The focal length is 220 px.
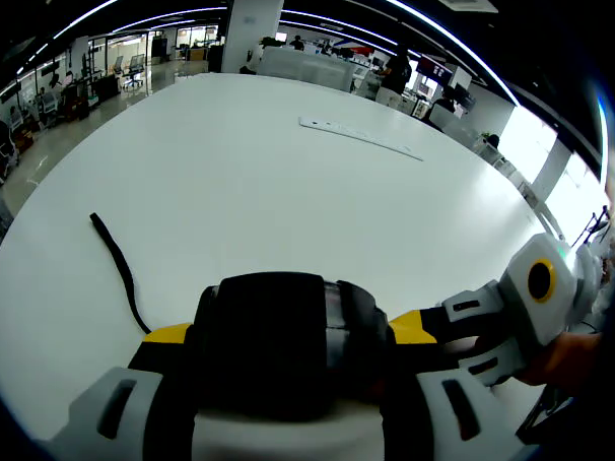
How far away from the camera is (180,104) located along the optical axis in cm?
35.8

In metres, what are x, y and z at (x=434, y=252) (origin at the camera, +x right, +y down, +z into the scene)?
(0.152, 0.026, 0.222)

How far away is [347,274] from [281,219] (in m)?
0.077

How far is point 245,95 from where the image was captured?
451 mm

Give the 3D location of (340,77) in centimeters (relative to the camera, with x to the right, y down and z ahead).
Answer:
(16.0, -71.1, 80.5)

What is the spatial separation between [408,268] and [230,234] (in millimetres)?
170

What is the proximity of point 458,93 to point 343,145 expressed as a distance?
411.9 centimetres

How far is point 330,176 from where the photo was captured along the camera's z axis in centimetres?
26.7

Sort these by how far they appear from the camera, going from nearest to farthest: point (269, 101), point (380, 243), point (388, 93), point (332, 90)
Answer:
point (380, 243), point (269, 101), point (332, 90), point (388, 93)

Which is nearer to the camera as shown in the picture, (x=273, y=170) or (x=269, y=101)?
(x=273, y=170)

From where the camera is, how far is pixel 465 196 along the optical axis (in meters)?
0.381

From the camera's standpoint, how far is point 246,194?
0.206 meters

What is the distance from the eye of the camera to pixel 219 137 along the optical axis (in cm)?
27.5

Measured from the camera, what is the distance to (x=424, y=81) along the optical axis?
2527 millimetres

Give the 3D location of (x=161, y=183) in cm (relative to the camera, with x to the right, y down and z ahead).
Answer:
(-15.7, -5.1, 18.9)

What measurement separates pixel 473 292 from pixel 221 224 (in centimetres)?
22.0

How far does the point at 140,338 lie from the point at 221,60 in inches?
213.66

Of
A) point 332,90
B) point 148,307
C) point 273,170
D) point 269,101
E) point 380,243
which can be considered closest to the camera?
point 148,307

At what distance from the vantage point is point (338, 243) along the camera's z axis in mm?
194

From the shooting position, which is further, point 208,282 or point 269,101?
point 269,101

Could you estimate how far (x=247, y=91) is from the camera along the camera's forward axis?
0.484 meters

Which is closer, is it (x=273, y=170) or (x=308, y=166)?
(x=273, y=170)

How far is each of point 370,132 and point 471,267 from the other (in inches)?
14.42
